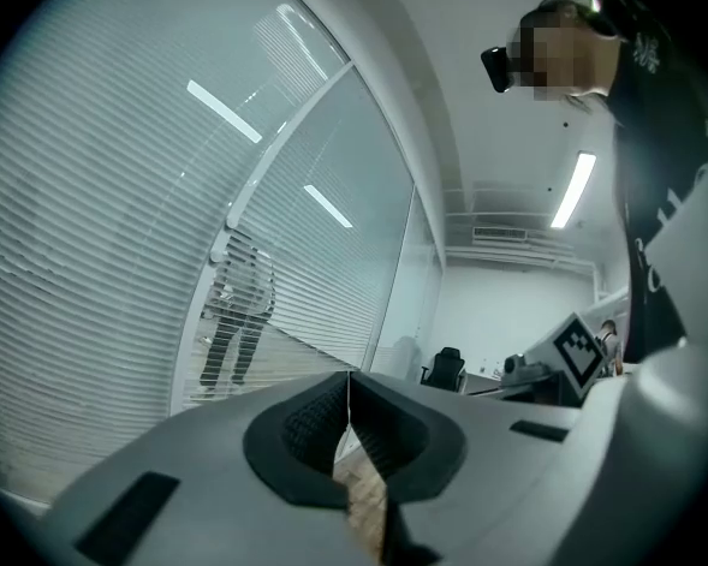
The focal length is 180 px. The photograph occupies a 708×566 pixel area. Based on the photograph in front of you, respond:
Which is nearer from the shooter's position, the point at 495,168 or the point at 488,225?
the point at 495,168

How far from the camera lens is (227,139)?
1.238 ft

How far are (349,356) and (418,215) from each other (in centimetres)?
155.3

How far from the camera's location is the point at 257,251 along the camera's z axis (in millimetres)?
522

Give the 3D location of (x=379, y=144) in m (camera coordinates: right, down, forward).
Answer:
(0.178, -0.931, 1.040)

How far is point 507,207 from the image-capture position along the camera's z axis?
2448mm

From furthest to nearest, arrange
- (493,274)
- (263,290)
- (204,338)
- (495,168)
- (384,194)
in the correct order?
(493,274) > (495,168) > (384,194) > (263,290) > (204,338)

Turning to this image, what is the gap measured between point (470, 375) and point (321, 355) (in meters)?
2.98

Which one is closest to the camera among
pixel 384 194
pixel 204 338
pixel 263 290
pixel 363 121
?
pixel 204 338

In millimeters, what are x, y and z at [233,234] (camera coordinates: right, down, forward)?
(-346, -139, 452)

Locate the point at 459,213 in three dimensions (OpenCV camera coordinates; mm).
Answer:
(2004, -1306, 3044)

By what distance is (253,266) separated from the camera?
20.33 inches

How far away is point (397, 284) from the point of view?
145.7 centimetres

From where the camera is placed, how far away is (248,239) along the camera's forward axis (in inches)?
19.33

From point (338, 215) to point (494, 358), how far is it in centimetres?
345.7

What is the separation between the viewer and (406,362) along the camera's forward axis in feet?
6.84

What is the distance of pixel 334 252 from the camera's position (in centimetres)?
82.2

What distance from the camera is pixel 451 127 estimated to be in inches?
68.16

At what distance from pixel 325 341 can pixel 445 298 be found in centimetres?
319.4

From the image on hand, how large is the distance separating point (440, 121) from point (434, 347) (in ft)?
11.79

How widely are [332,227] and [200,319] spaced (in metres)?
0.61

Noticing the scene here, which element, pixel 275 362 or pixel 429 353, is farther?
pixel 429 353

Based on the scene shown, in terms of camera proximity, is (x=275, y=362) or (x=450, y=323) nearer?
(x=275, y=362)
